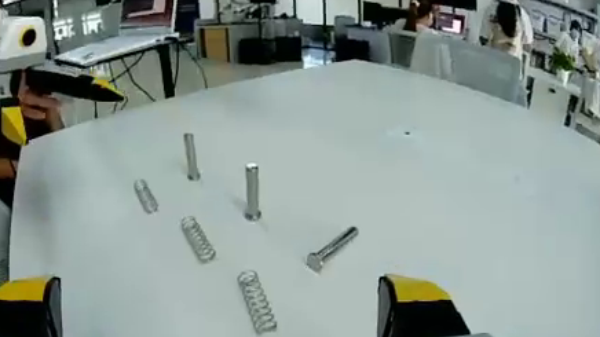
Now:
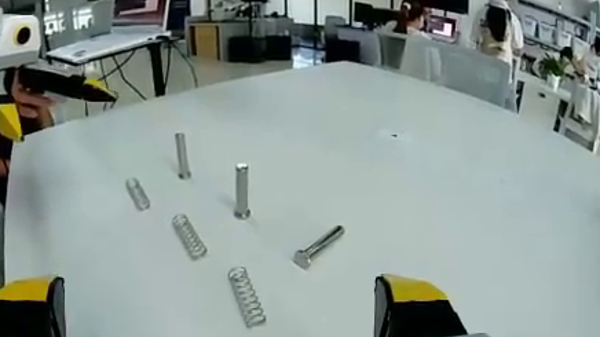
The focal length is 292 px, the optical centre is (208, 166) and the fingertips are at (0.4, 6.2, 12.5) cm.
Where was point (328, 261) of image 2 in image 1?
[340, 263]
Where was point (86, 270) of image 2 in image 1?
[92, 272]
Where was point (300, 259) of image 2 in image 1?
[313, 262]
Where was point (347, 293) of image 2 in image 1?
[358, 297]
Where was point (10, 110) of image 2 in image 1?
[14, 114]
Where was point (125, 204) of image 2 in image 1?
[133, 206]
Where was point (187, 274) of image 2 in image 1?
[196, 277]
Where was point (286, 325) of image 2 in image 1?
[297, 330]
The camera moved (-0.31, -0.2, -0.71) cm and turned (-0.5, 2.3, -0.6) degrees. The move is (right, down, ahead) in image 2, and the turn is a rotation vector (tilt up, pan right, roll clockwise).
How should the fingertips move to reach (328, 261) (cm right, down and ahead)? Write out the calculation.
Same point in image 1: (340, 263)
Lens distortion: too large to triangulate
Estimated depth ≈ 24.9 cm
Right of the camera ≈ 11.4 cm
Down from the camera ≈ 8.9 cm
From the fingertips = (right, down, depth) - fingertips = (11.4, 8.9, 24.9) - (0.4, 6.2, 12.5) = (11.0, 2.7, 12.4) cm
Would closing now pinch that exact spot? no
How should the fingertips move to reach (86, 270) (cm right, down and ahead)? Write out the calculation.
Same point in image 1: (92, 272)
Lens distortion: too large to triangulate
Estimated depth ≈ 25.2 cm
Right of the camera ≈ -11.8 cm
Down from the camera ≈ 10.0 cm
From the fingertips = (right, down, depth) - fingertips = (-11.8, 10.0, 25.2) - (0.4, 6.2, 12.5) = (-12.2, 3.8, 12.7) cm
Would closing now pinch that exact spot? no
